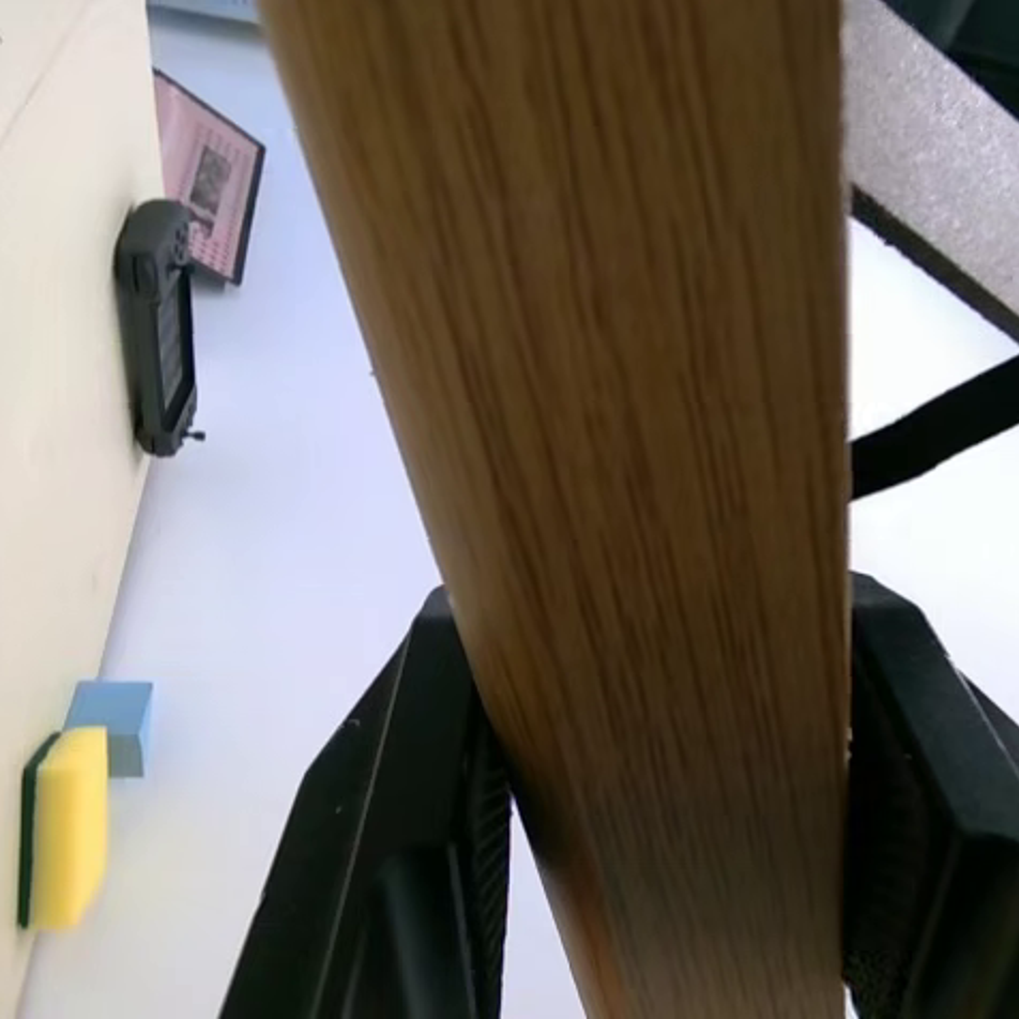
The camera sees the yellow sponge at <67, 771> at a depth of 45.5 centimetres.
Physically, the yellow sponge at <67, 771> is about 10.3 centimetres in length.
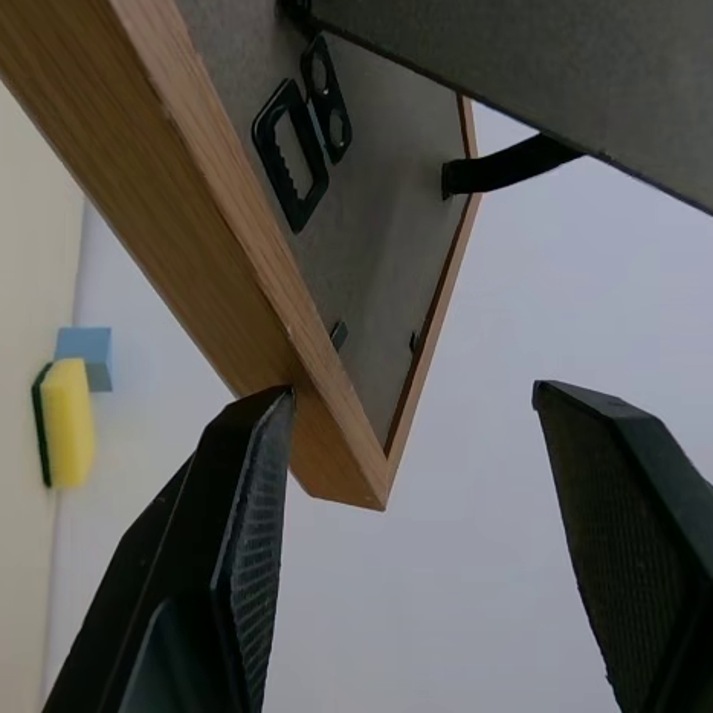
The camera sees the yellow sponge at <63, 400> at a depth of 48.0 centimetres.
